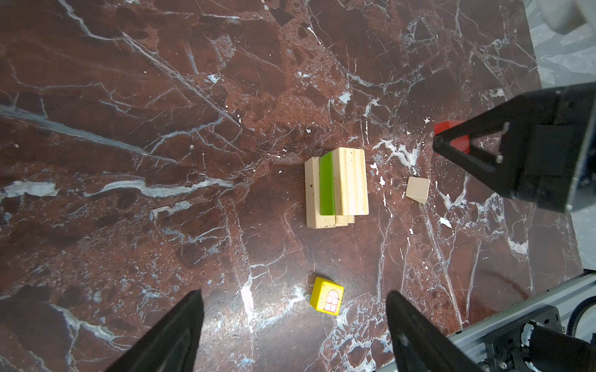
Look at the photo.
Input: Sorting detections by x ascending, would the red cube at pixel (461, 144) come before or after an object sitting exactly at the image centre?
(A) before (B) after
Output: B
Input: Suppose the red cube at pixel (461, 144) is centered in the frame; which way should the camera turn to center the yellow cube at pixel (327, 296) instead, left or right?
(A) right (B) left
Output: B
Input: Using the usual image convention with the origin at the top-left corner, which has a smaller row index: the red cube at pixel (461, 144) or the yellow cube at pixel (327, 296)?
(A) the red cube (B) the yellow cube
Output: A
